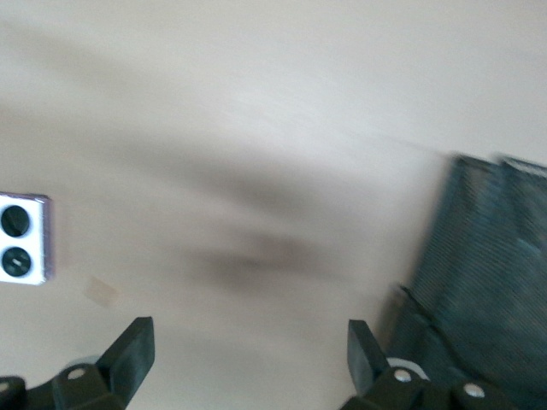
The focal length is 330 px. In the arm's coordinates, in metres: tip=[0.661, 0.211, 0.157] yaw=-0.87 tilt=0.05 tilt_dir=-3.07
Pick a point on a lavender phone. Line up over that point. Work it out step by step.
Lavender phone: at (21, 240)
Where the gripper would land: (267, 242)
Offset right in the image ≈ -0.233 m
Offset up in the image ≈ 0.007 m
Image right, in the arm's axes = (cos(yaw), sin(yaw)) = (cos(-0.87), sin(-0.87)) = (0.645, -0.764)
Image up, in the arm's axes = (-sin(yaw), cos(yaw)) = (0.764, 0.645)
Move = offset right * image right + offset up * image up = -0.233 * (0.645, -0.764) + 0.007 * (0.764, 0.645) = (-0.145, 0.183) m
Target = tip + move = (0.661, 0.211) + (-0.145, 0.183) = (0.516, 0.394) m
Distance to move = sqrt((-0.145)^2 + 0.183^2) = 0.233 m
Lined up to begin with (within 0.02 m)? 0.233 >= 0.02, so no
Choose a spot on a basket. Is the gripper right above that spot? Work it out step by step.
Basket: at (487, 273)
Where the gripper would land: (267, 242)
Offset right in the image ≈ 0.146 m
Offset up in the image ≈ 0.007 m (measured in the arm's xy plane; from this camera angle, the point appears below the landing spot)
Image right, in the arm's axes = (cos(yaw), sin(yaw)) = (cos(-0.87), sin(-0.87)) = (0.645, -0.764)
Image up, in the arm's axes = (-sin(yaw), cos(yaw)) = (0.764, 0.645)
Move = offset right * image right + offset up * image up = 0.146 * (0.645, -0.764) + 0.007 * (0.764, 0.645) = (0.100, -0.107) m
Target = tip + move = (0.661, 0.211) + (0.100, -0.107) = (0.761, 0.104) m
Distance to move = sqrt(0.100^2 + (-0.107)^2) = 0.146 m
Lined up (within 0.02 m)? 0.146 >= 0.02, so no
